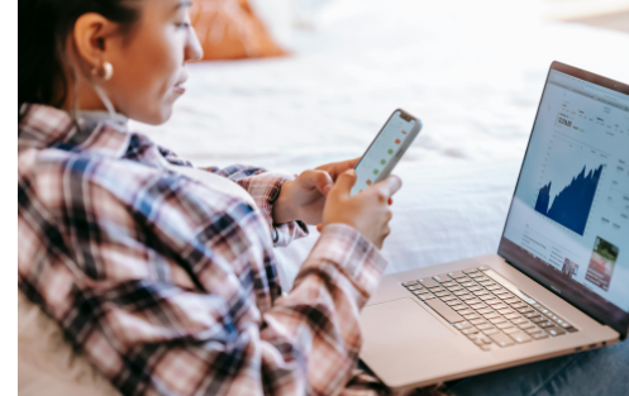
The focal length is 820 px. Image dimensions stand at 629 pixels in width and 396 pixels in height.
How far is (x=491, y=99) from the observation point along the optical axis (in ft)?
5.28

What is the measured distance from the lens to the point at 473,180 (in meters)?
1.20

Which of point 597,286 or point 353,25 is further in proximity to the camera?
point 353,25

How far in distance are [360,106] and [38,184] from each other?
39.1 inches

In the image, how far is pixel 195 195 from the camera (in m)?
0.72

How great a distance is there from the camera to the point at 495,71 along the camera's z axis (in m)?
1.78

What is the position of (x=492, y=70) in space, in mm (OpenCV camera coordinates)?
(396, -285, 1793)

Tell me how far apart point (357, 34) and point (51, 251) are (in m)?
1.64

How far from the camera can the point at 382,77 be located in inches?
71.4

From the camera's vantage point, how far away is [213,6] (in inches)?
77.4

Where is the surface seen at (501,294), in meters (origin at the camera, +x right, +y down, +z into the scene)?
(0.21, 0.11, 0.89)

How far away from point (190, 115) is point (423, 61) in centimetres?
61

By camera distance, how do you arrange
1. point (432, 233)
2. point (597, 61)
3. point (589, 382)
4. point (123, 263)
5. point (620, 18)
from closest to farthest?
point (123, 263) < point (589, 382) < point (432, 233) < point (597, 61) < point (620, 18)

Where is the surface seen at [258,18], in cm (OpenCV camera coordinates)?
(-14, -44, 204)

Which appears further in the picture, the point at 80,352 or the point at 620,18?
the point at 620,18

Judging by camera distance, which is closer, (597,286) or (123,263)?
(123,263)

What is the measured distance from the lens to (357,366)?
31.6 inches

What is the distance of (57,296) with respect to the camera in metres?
0.68

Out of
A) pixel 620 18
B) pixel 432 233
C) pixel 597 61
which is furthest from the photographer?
pixel 620 18

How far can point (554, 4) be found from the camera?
3.02m

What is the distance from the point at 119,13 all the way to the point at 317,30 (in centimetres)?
159

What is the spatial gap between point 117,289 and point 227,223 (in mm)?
114

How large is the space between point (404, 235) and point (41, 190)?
559mm
